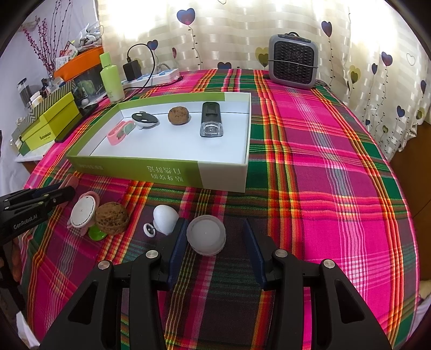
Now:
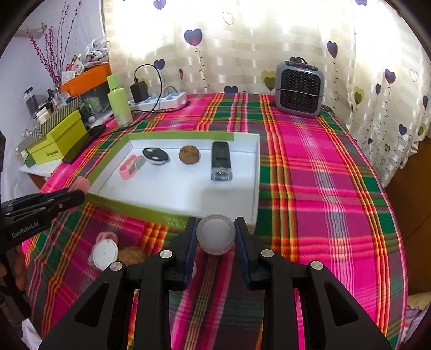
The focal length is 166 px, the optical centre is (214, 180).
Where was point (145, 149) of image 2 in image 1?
[134, 114]
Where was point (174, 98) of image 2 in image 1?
[167, 74]
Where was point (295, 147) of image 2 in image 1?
[289, 110]
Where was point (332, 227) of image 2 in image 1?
[335, 184]
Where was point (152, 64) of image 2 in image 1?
[145, 43]
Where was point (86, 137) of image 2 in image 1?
[78, 117]
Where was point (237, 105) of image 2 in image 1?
[230, 77]
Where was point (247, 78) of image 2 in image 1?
[241, 55]
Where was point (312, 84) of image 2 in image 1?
[305, 55]
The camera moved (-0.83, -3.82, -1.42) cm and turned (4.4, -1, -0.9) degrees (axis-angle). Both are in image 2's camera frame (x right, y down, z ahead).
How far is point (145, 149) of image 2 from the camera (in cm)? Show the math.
Match in image 1: (134, 114)
Lens distortion: too large to triangulate
Depth by eye ~ 24.8 cm
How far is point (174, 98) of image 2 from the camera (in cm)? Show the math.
Match in image 1: (167, 74)
Lens distortion: too large to triangulate
Depth by eye ~ 42.1 cm
